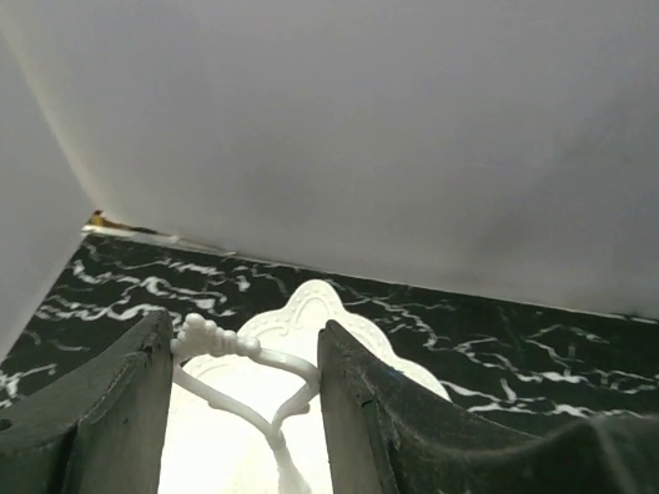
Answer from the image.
The surface at (200, 65) vs the surface at (94, 394), which is nearer the lens? The surface at (94, 394)
How far away does the surface at (482, 179) sit from the point where this was shot (cm)? About 51.3 cm
Which is farther out, the surface at (316, 230) or the surface at (257, 449)? The surface at (316, 230)
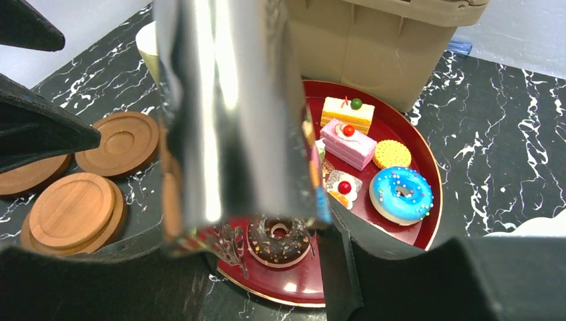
The surface at (125, 160) vs the surface at (211, 142), which is nearer the lens? The surface at (211, 142)
How far away does the surface at (419, 155) sit from the point where this was shot (cm)? About 36.1 cm
Which is farther out, the surface at (465, 221) or the surface at (550, 31)? The surface at (550, 31)
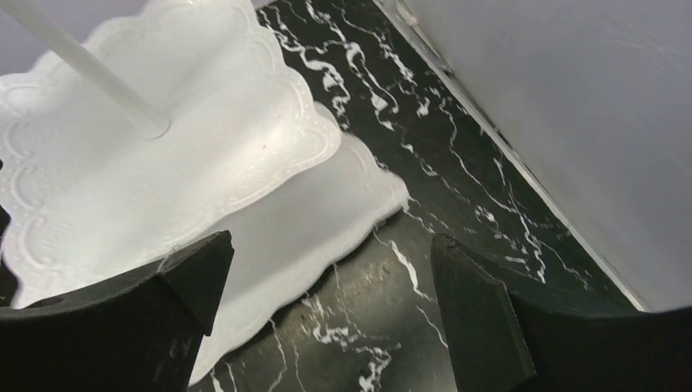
The surface at (192, 299) vs the surface at (570, 82), which is nearer the lens? The surface at (192, 299)
How far away does the surface at (481, 236) sit from the point where this was shot (cm)? About 33.2 cm
Which is farther out, the surface at (303, 283) or the surface at (672, 178)? The surface at (303, 283)
